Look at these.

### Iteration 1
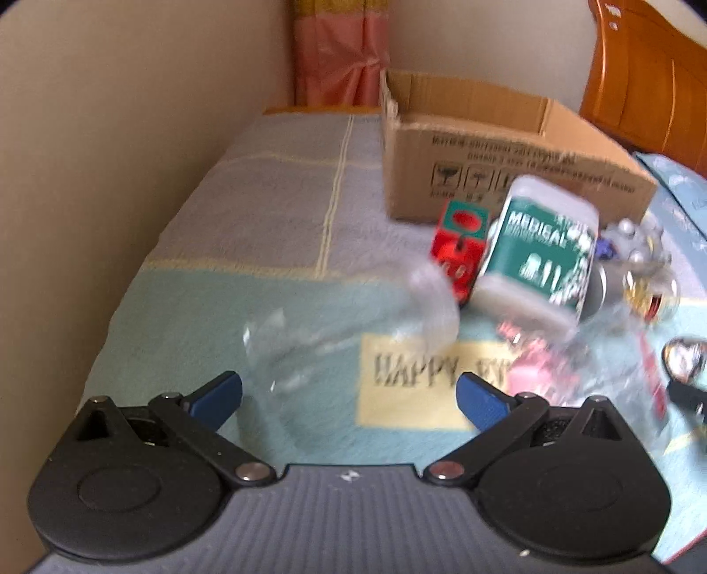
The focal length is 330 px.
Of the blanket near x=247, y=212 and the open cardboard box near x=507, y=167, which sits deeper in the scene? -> The blanket.
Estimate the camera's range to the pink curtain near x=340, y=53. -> 601mm.
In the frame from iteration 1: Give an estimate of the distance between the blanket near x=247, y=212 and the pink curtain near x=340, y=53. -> 609mm.
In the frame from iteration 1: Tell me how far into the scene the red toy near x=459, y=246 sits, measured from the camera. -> 157mm.

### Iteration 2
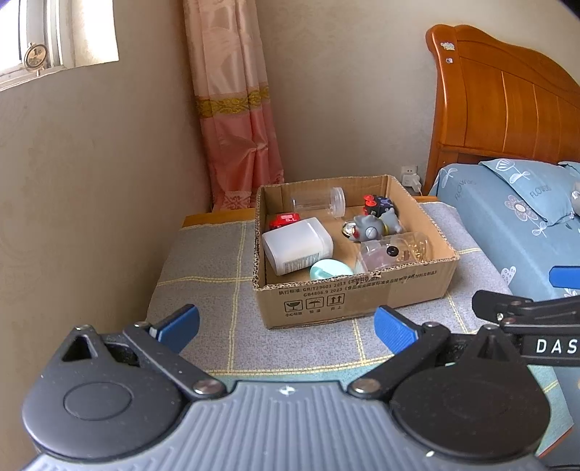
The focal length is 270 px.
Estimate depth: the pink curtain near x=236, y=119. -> 703mm.
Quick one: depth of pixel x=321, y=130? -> 1054mm.
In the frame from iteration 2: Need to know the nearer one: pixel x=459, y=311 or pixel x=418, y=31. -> Pixel x=459, y=311.
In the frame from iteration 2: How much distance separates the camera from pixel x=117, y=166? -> 368mm.
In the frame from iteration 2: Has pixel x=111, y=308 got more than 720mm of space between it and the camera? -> No.
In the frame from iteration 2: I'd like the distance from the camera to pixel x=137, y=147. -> 428mm.
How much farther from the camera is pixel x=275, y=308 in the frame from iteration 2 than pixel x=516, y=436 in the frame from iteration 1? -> 222mm.
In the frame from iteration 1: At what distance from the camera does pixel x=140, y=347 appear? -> 162mm.
